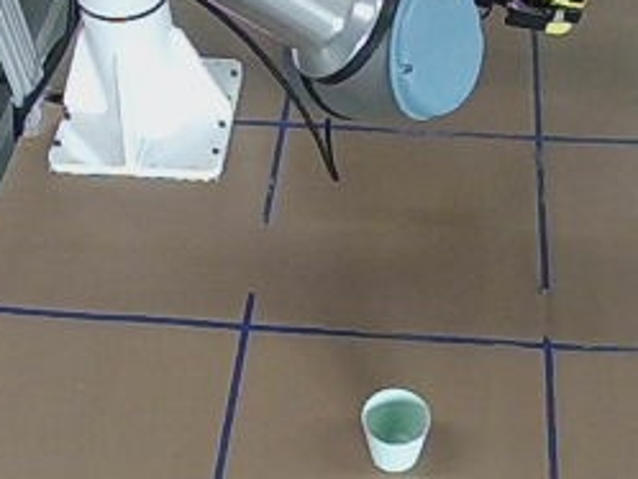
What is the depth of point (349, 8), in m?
0.762
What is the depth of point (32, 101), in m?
1.435
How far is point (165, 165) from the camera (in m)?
1.412
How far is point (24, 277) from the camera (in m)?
1.302
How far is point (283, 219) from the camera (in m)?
1.364
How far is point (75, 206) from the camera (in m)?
1.381
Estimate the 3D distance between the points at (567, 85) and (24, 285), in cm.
90.1
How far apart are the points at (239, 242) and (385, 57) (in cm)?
59.9
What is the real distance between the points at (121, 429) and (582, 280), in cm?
64.5
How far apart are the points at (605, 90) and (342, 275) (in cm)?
56.8
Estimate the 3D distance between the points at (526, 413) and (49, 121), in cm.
86.4
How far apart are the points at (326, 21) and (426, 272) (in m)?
0.583
